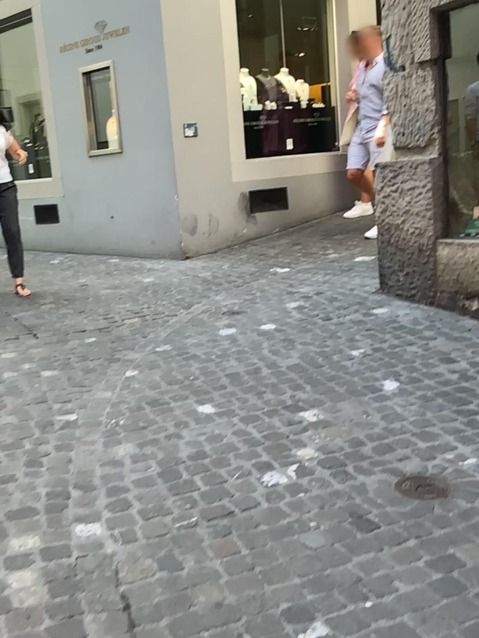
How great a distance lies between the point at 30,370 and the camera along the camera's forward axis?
4342 mm

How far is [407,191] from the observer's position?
4.85 m

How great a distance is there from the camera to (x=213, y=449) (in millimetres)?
3182

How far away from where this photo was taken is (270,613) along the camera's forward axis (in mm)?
2145

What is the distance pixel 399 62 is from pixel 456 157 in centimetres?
65

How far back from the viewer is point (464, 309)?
472 centimetres

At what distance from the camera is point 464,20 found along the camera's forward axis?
4541mm

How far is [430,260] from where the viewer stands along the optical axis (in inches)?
190

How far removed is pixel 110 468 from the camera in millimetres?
3059

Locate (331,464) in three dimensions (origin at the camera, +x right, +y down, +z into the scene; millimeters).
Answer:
(333, 535, 2995)

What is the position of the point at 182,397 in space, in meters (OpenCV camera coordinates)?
(-0.27, 0.36, 3.79)

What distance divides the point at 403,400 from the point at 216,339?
1.38 metres

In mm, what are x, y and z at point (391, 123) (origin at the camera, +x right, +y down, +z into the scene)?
(898, -1158, 4850)

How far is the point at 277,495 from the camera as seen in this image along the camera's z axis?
279cm

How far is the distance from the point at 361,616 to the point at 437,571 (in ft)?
1.02
